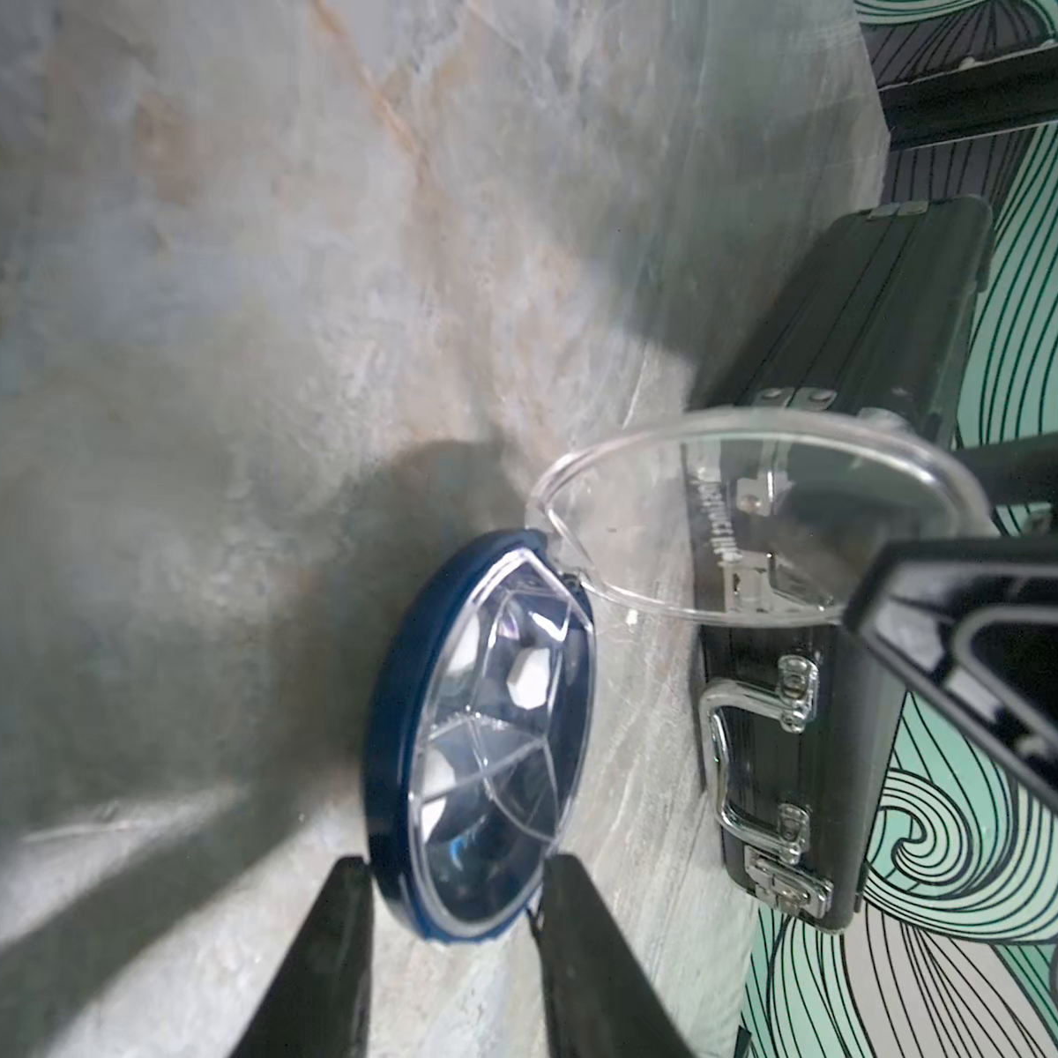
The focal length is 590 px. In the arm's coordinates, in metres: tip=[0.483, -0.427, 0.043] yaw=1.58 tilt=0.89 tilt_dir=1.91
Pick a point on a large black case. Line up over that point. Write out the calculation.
Large black case: at (858, 346)
Spot straight below the gripper: (419, 846)
Gap right in the picture ≈ 0.195 m
Gap up in the picture ≈ 0.086 m
Picture right, in the arm's axes = (cos(yaw), sin(yaw)) = (cos(1.58), sin(1.58)) = (-0.009, 1.000)
Picture up, in the arm's axes = (-sin(yaw), cos(yaw)) = (-1.000, -0.009)
Move = gap right × picture right + gap up × picture up = 0.195 × (-0.009, 1.000) + 0.086 × (-1.000, -0.009) = (-0.088, 0.194) m
Target = tip + move = (0.483, -0.427) + (-0.088, 0.194) = (0.395, -0.233) m
Distance to move = √((-0.088)² + 0.194²) = 0.213 m
Already lined up (within 0.02 m)? 0.213 ≥ 0.02, so no
